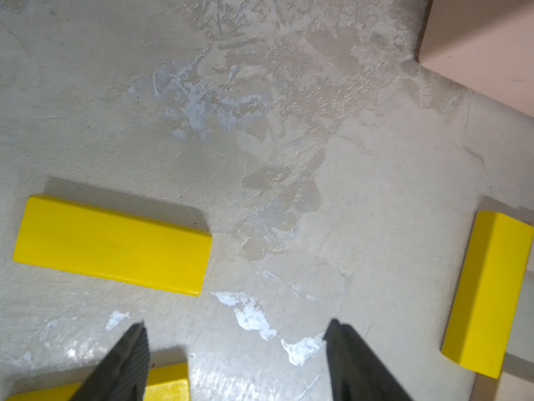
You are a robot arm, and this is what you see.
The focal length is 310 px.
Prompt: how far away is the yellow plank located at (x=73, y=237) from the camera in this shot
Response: 14.9 centimetres

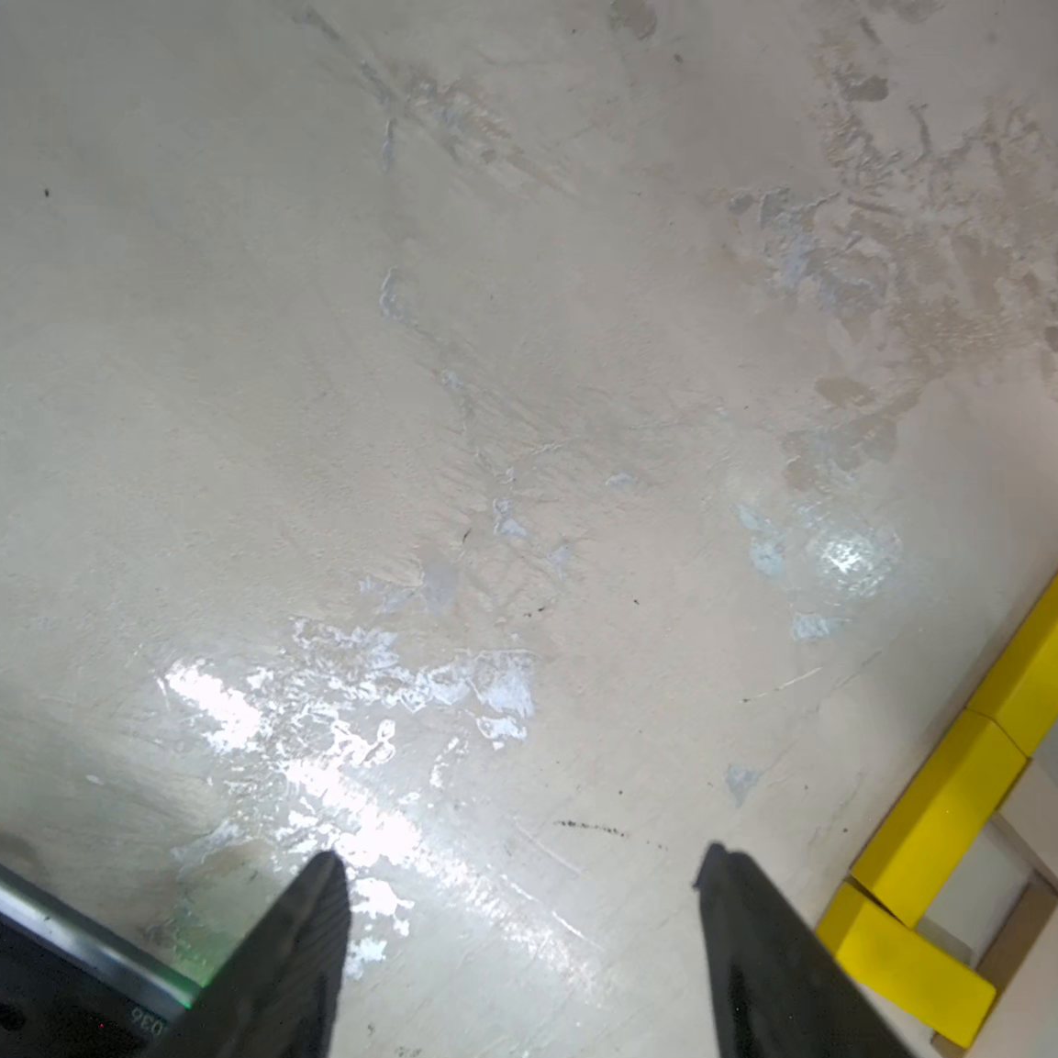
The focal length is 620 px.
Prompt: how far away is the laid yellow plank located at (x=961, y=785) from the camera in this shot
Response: 27.4 centimetres

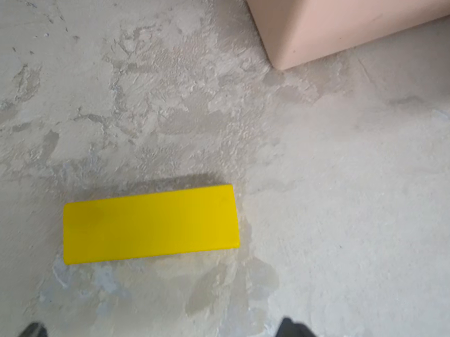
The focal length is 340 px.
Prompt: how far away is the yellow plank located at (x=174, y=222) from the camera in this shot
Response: 17.4 centimetres

